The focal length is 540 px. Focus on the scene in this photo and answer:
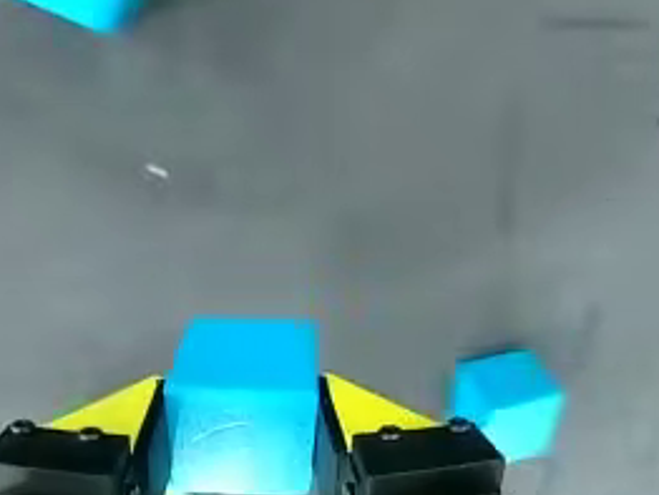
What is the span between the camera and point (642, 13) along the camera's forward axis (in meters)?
0.16

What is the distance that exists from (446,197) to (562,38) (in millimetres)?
66

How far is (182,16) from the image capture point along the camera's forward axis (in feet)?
0.42

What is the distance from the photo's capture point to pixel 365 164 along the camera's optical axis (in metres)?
0.16

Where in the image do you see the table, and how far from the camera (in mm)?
(496,109), 158 mm

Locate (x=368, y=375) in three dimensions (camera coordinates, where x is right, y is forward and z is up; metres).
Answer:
(0.014, 0.184, -0.045)

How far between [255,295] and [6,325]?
8.4 cm

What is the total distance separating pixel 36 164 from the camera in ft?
0.44

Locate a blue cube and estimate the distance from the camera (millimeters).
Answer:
[245, 388], 95 millimeters

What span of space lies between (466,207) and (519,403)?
68 millimetres

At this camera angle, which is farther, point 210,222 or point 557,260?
point 557,260

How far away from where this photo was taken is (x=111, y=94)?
5.24 inches

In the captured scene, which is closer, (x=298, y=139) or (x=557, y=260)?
(x=298, y=139)

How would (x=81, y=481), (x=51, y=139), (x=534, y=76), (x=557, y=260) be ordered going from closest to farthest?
(x=81, y=481), (x=51, y=139), (x=534, y=76), (x=557, y=260)

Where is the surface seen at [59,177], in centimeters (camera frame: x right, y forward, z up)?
(-7.8, 13.8, 1.9)

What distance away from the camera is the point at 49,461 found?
67mm

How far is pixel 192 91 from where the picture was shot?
0.14 m

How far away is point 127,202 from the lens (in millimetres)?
145

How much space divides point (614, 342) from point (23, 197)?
23.5 centimetres
